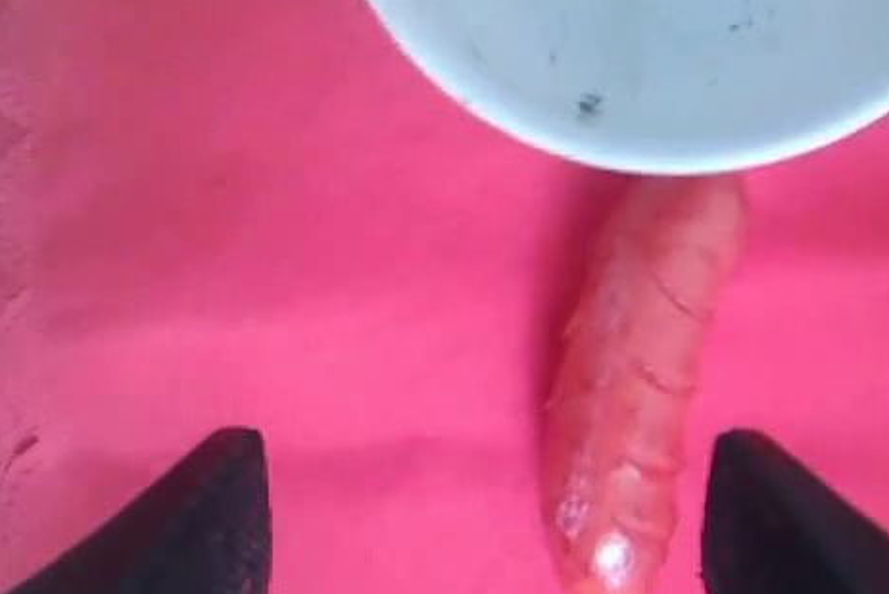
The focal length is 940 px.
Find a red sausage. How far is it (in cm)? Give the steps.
Location: (669, 247)
Edges: (560, 370), (690, 401)
Size in the image = sqrt((690 - 560)^2 + (401 - 370)^2) = 134 px
Real size ≈ 2.6 cm
Depth = focal length * real size / size in the image = 940 * 2.6 / 134 = 18.2 cm
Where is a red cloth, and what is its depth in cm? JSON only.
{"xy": [208, 212], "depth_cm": 21.5}
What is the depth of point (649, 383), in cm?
18.4
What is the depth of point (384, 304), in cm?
21.1
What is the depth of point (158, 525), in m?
0.090
